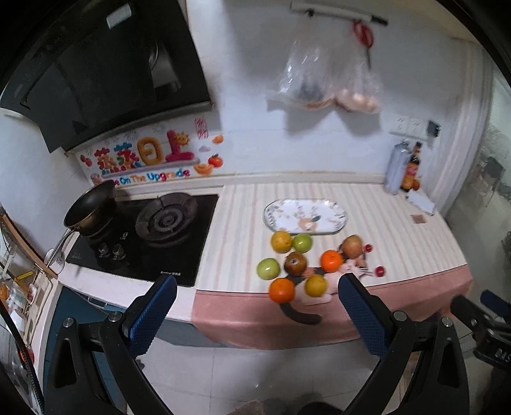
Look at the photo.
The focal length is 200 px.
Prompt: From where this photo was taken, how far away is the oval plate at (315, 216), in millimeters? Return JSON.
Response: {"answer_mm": 648}

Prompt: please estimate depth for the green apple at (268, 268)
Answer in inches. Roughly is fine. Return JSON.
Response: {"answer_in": 19}

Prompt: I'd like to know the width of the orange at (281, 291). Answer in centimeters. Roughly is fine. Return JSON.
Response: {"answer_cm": 6}

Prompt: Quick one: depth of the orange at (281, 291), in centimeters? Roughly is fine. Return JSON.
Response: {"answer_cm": 43}

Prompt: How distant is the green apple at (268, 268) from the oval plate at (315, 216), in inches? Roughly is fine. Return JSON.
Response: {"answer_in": 11}

